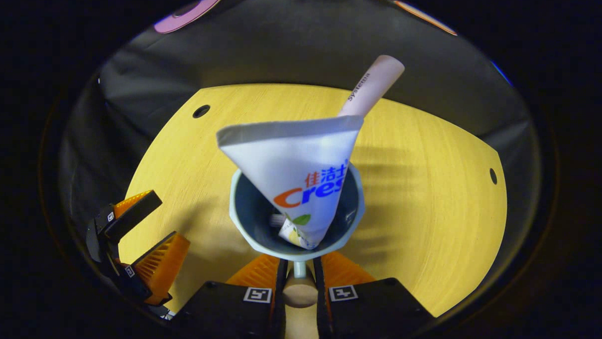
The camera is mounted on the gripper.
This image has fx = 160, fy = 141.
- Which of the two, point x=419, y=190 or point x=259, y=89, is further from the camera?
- Point x=259, y=89.
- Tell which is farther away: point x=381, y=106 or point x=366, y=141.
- Point x=381, y=106.
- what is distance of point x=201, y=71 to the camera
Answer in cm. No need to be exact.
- 32 centimetres.
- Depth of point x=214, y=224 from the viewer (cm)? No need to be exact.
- 18 centimetres.
